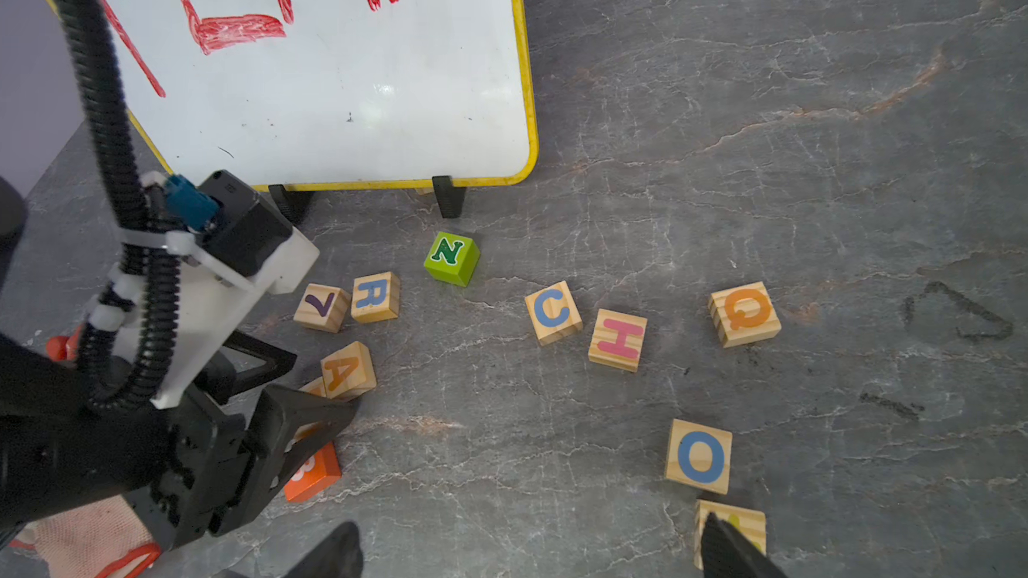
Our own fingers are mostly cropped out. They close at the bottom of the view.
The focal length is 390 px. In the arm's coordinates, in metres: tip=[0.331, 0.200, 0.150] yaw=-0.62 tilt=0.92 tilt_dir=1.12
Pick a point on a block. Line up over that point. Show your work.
Block: pixel (744, 313)
Going straight down, the gripper lands at: (583, 532)
Gap right in the picture ≈ 0.099 m
Gap up in the picture ≈ 0.109 m
Picture right, in the arm's axes = (cos(yaw), sin(yaw)) = (cos(-0.62), sin(-0.62)) = (0.814, -0.581)
Picture up, in the arm's axes = (-sin(yaw), cos(yaw)) = (0.581, 0.814)
Move = gap right * picture right + gap up * picture up = 0.099 * (0.814, -0.581) + 0.109 * (0.581, 0.814) = (0.144, 0.031) m
Target = tip + move = (0.331, 0.200) + (0.144, 0.031) = (0.475, 0.231) m
Distance to move = sqrt(0.144^2 + 0.031^2) = 0.147 m
Lined up before moving (within 0.02 m)? 0.147 >= 0.02, so no
